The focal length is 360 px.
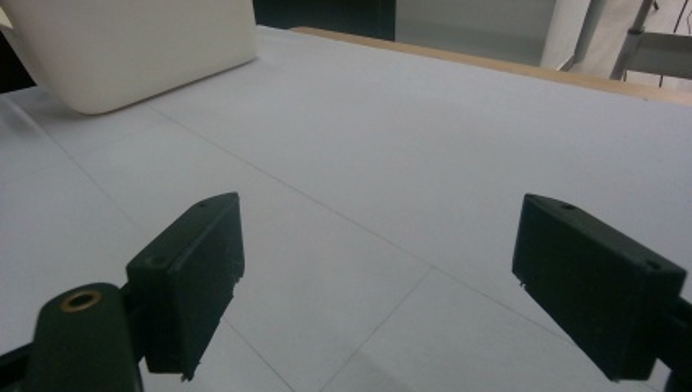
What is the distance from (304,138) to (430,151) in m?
0.108

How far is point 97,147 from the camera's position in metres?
0.315

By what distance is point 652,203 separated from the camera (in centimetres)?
22.0

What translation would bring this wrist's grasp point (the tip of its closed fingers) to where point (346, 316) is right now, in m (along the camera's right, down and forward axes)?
(-0.008, 0.049, 0.059)

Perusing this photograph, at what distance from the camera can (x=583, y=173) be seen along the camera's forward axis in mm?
248

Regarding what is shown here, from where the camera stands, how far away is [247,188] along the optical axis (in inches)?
10.09

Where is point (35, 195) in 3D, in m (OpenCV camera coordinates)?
(-0.232, -0.001, 0.264)

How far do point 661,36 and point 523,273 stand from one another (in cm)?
178.2

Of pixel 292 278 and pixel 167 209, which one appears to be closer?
pixel 292 278

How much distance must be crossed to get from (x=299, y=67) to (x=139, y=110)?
0.628 ft

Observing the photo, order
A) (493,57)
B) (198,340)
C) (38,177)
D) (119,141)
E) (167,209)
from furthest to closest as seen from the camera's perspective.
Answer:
(493,57) > (119,141) > (38,177) > (167,209) > (198,340)

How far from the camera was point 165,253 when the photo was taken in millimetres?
66

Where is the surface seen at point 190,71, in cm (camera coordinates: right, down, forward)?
(-18.0, -14.7, 41.1)

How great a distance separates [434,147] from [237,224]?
225 mm

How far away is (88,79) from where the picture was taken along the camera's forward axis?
34.2 cm

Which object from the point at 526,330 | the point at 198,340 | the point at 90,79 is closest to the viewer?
the point at 198,340

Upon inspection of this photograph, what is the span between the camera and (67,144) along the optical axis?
324 millimetres

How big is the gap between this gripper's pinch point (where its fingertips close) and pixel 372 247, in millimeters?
96

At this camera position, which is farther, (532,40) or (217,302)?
(532,40)

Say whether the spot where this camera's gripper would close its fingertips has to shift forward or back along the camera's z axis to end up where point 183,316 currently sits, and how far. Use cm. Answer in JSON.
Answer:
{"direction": "back", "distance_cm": 4.6}

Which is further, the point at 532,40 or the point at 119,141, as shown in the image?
the point at 532,40

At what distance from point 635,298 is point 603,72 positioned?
2.605 meters

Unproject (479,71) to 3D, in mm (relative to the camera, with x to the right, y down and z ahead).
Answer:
(157, -147, 413)

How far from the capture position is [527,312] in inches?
6.59

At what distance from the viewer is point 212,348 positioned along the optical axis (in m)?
0.162

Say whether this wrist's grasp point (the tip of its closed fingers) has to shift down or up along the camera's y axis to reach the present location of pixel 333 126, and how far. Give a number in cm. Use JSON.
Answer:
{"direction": "up", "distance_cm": 7.2}

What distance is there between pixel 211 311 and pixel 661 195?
277 mm
